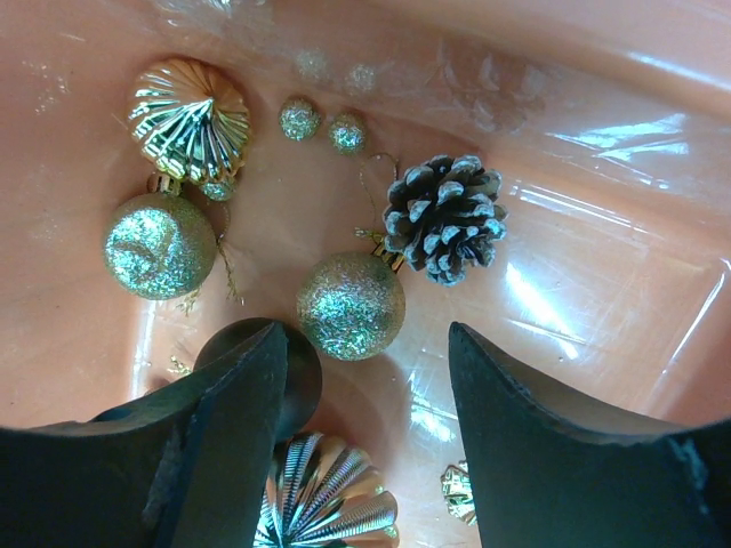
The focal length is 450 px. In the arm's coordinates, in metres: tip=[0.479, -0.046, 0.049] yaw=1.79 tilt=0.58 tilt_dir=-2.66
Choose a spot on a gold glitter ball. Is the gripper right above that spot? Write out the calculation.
Gold glitter ball: pixel (351, 306)
Where the gripper would land: (364, 337)
Offset right in the picture: about -0.003 m
Offset up in the picture: about 0.015 m
Picture right, in the arm's axes = (cos(yaw), sin(yaw)) = (cos(1.79), sin(1.79)) = (-0.217, 0.976)
Picture up, in the arm's axes = (-sin(yaw), cos(yaw)) = (-0.976, -0.217)
Move = offset right * picture right + offset up * picture up = -0.003 * (-0.217, 0.976) + 0.015 * (-0.976, -0.217) = (-0.014, -0.006) m
Goal = tip + move = (0.479, -0.046) + (-0.014, -0.006) = (0.465, -0.052) m
Distance to move = sqrt((-0.014)^2 + (-0.006)^2) = 0.015 m
Lined up (within 0.02 m)? 0.015 < 0.02, so yes
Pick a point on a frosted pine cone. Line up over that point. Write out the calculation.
Frosted pine cone: pixel (443, 217)
Where the gripper would land: (364, 337)
Offset right in the picture: about 0.024 m
Offset up in the picture: about 0.042 m
Picture right, in the arm's axes = (cos(yaw), sin(yaw)) = (cos(1.79), sin(1.79)) = (-0.217, 0.976)
Picture up, in the arm's axes = (-sin(yaw), cos(yaw)) = (-0.976, -0.217)
Move = offset right * picture right + offset up * picture up = 0.024 * (-0.217, 0.976) + 0.042 * (-0.976, -0.217) = (-0.046, 0.014) m
Goal = tip + move = (0.479, -0.046) + (-0.046, 0.014) = (0.433, -0.032) m
Distance to move = sqrt((-0.046)^2 + 0.014^2) = 0.048 m
Lined up already (within 0.02 m)? 0.048 >= 0.02, so no
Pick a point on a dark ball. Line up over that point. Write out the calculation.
Dark ball: pixel (303, 368)
Where the gripper would land: (364, 337)
Offset right in the picture: about -0.022 m
Offset up in the picture: about -0.012 m
Picture right, in the arm's axes = (cos(yaw), sin(yaw)) = (cos(1.79), sin(1.79)) = (-0.217, 0.976)
Picture up, in the arm's axes = (-sin(yaw), cos(yaw)) = (-0.976, -0.217)
Move = offset right * picture right + offset up * picture up = -0.022 * (-0.217, 0.976) + (-0.012) * (-0.976, -0.217) = (0.016, -0.019) m
Goal = tip + move = (0.479, -0.046) + (0.016, -0.019) = (0.495, -0.065) m
Distance to move = sqrt(0.016^2 + (-0.019)^2) = 0.025 m
Lined up already (within 0.02 m)? 0.025 >= 0.02, so no
